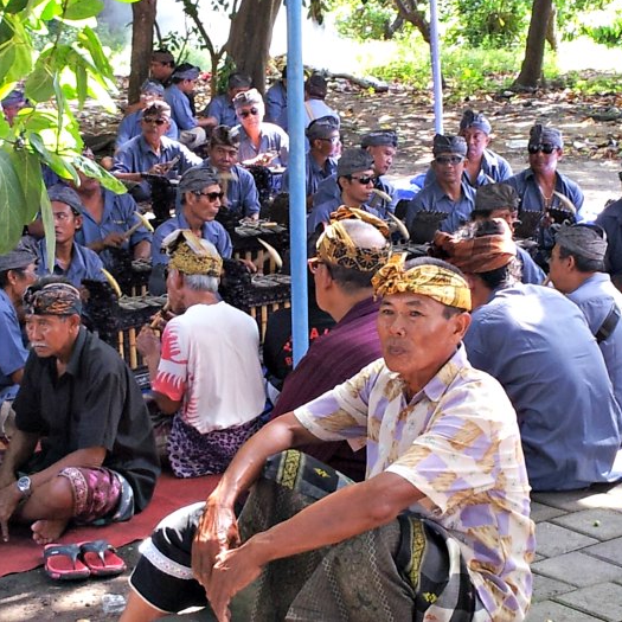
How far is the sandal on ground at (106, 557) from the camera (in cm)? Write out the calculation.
Endpoints: (81, 559), (123, 559)
Physical size ≈ 16.6 cm
Size in the image = 123 - 81 = 42 px
Focal length ≈ 1260 px
Distance from the camera = focal length × physical size / size in the image = 1260 × 16.6 / 42 = 498.0 cm
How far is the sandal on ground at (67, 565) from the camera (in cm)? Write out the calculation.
Endpoints: (44, 569), (89, 569)
Physical size ≈ 17.6 cm
Size in the image = 89 - 44 = 45 px
Distance from the camera = focal length × physical size / size in the image = 1260 × 17.6 / 45 = 492.8 cm
